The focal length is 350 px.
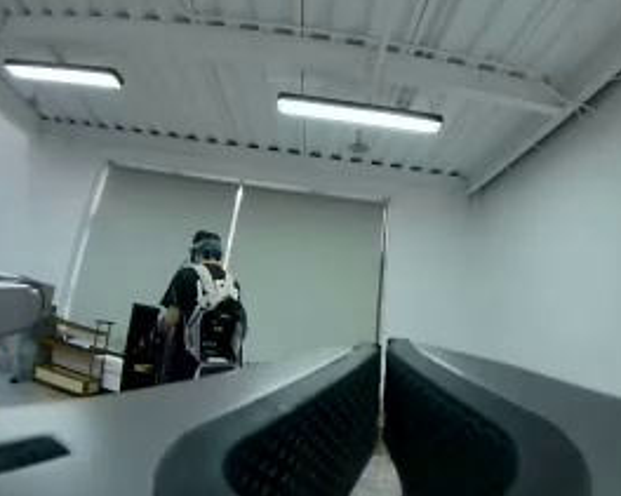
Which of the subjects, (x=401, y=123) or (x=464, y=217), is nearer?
(x=401, y=123)

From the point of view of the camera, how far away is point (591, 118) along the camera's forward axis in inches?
72.04

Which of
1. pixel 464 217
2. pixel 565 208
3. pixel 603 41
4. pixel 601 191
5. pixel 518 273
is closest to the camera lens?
pixel 603 41

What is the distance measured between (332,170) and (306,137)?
553 millimetres

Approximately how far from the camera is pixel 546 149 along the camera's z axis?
7.798ft

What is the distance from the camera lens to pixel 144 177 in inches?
161.14

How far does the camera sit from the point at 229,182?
399.8cm

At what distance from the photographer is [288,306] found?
3.838m

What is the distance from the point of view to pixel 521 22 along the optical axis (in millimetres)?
1513

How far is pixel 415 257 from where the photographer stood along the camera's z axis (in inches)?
145.02

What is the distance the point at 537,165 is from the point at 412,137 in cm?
115.2

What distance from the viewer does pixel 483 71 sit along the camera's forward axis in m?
1.947

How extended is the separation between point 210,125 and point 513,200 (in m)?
3.045

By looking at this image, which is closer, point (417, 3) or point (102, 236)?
point (417, 3)

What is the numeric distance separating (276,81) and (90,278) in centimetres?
310.4

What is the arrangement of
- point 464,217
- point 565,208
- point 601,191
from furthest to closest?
point 464,217, point 565,208, point 601,191

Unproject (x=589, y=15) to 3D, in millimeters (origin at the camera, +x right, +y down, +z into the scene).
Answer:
(1518, -1246, 1301)

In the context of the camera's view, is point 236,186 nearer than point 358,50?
No

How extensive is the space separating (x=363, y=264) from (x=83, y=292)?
10.347 feet

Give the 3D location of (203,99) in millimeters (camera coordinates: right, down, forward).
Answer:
(-987, -1263, 2992)

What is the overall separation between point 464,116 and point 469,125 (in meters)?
0.155

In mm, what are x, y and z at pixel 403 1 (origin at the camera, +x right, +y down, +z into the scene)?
(466, -1337, 1590)

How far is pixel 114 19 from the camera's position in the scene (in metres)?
2.096
